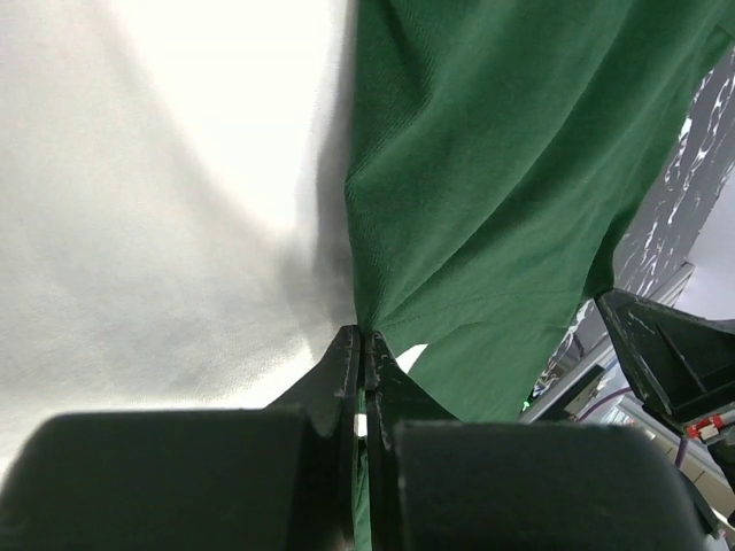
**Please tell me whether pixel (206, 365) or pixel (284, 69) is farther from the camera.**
Pixel (206, 365)

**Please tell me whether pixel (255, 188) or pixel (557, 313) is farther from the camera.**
Pixel (557, 313)

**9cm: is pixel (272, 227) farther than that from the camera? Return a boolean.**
True

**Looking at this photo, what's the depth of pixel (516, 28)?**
13.5cm

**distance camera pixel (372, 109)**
11.7cm

